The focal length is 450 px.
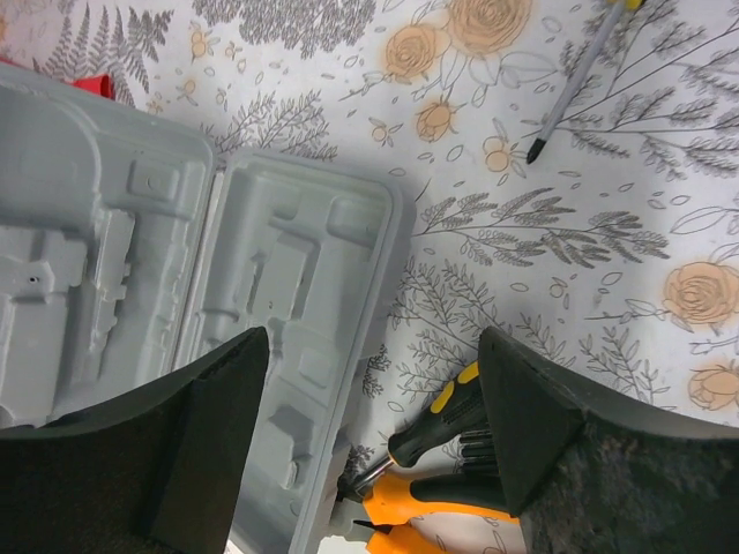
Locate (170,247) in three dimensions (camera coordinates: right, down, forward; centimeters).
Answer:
(-12.0, -2.0, 26.5)

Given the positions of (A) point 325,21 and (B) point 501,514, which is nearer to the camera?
(B) point 501,514

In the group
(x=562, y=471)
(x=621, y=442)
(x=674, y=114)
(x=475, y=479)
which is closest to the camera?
(x=621, y=442)

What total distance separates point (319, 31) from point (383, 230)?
12.5cm

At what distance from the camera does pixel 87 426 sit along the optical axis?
0.069 metres

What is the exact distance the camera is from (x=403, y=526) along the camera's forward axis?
23.1 cm

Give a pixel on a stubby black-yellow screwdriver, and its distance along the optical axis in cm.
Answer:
[446, 424], 20.8 cm

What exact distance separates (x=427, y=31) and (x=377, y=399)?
0.631 ft

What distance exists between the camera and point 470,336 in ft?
0.734

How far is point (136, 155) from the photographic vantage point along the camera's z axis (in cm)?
23.0

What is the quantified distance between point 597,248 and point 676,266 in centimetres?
3.1

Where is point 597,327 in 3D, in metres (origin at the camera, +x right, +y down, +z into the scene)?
(0.101, 0.020, 0.202)

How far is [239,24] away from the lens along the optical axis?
10.61 inches

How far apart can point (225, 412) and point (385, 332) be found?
13.8 centimetres

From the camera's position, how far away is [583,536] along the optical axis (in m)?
0.077

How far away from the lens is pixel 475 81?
21.9 centimetres

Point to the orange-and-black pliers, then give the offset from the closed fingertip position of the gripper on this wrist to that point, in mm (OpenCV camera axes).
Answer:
(445, 508), offset (34, 88, 61)

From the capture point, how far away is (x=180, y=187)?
0.259 meters

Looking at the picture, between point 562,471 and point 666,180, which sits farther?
point 666,180
